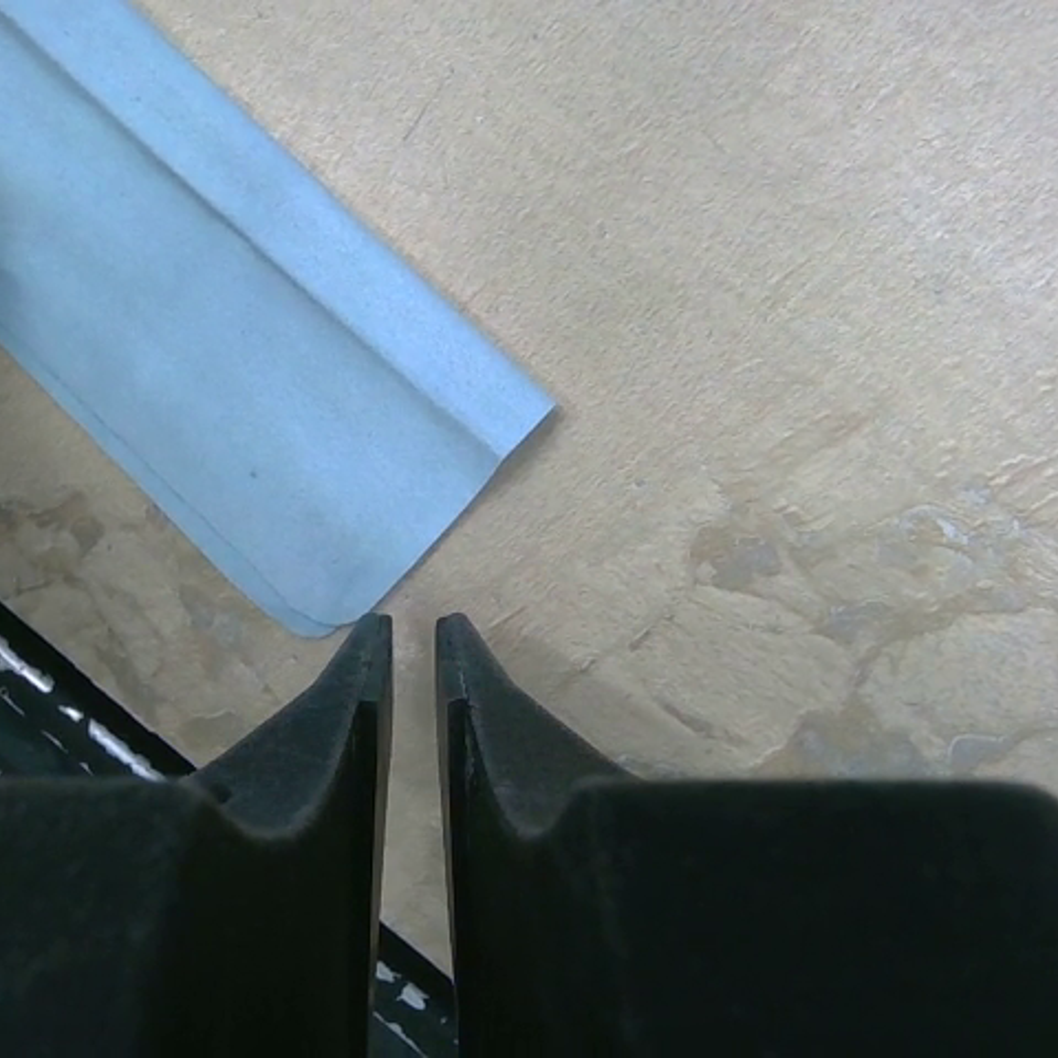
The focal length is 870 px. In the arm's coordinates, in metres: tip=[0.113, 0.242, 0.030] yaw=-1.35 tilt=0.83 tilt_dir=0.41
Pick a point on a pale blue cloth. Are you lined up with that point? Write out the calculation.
Pale blue cloth: pixel (300, 402)
Spot straight below the gripper: (435, 613)
Error right in the image ≈ -0.026 m
Error up in the image ≈ 0.042 m
Image right, in the arm's axes = (cos(yaw), sin(yaw)) = (cos(-1.35), sin(-1.35)) = (0.219, -0.976)
Image up, in the arm's axes = (-sin(yaw), cos(yaw)) = (0.976, 0.219)
Move = error right · image right + error up · image up = -0.026 · (0.219, -0.976) + 0.042 · (0.976, 0.219) = (0.035, 0.035) m
Goal = tip + move = (0.113, 0.242) + (0.035, 0.035) = (0.148, 0.277) m
Length of the move = √(0.035² + 0.035²) = 0.049 m
Lined up (within 0.02 m)? 0.049 ≥ 0.02, so no
